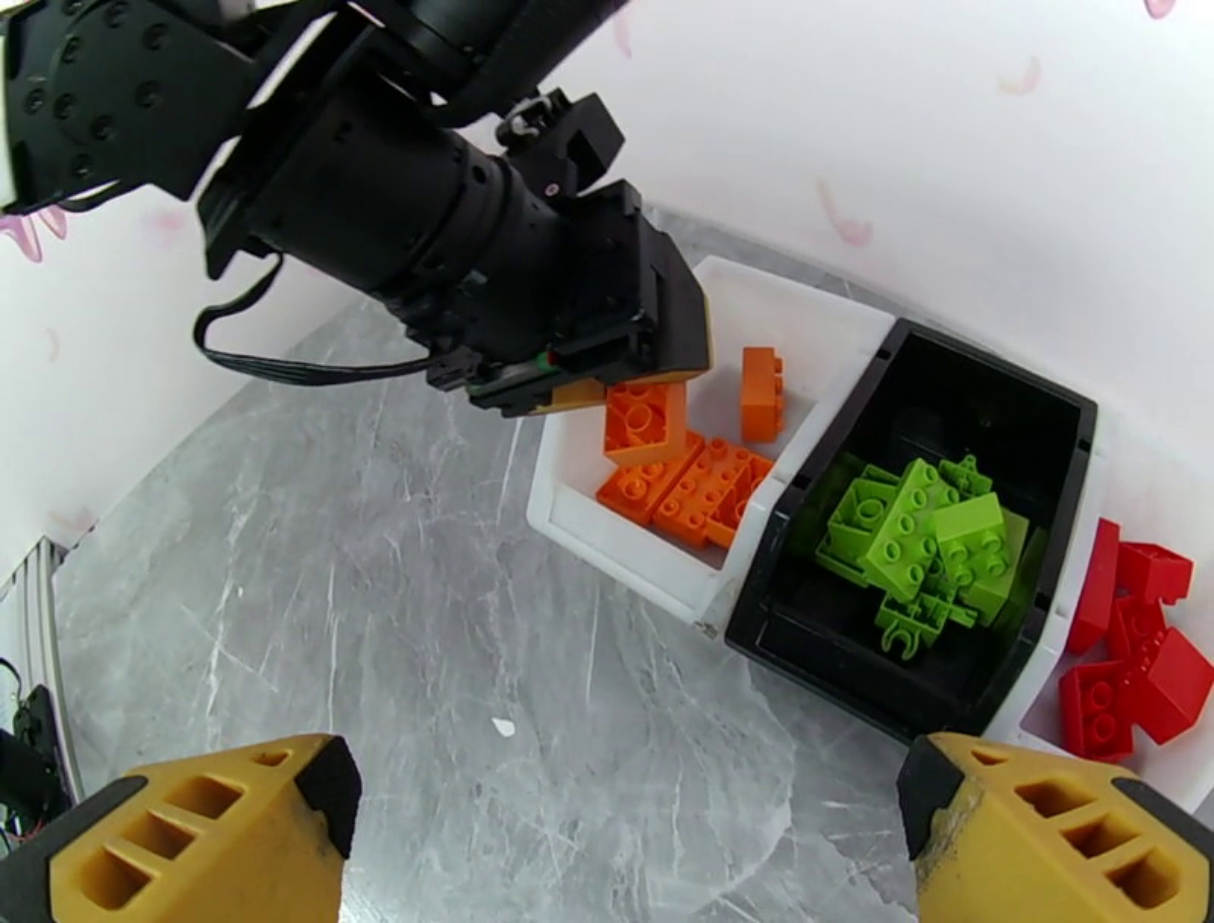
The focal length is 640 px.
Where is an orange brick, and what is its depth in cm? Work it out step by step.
Pixel: (761, 363)
Edge pixels: (761, 348), (761, 442)
Span in pixels = 442 - 348 = 94 px
Real span: about 5.6 cm
Depth = focal length * real span / span in pixels = 640 * 5.6 / 94 = 38.1 cm
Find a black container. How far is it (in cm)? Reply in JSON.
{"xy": [934, 398], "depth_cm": 30.7}
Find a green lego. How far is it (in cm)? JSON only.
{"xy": [896, 562], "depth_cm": 25.2}
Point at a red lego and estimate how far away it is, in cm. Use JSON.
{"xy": [1093, 614], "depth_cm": 22.3}
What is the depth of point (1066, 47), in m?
0.224
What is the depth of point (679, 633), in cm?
30.5
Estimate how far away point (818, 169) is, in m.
0.440
